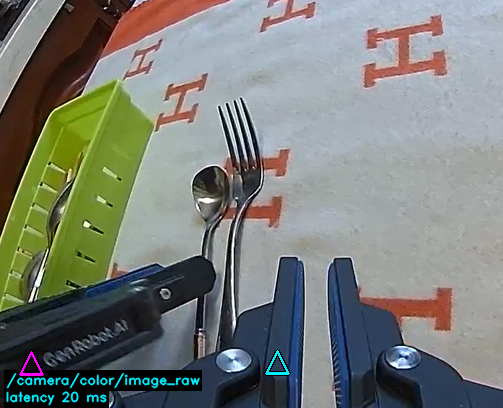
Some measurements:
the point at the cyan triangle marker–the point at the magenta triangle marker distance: 85 millimeters
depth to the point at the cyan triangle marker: 85 millimeters
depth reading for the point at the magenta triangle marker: 121 millimeters
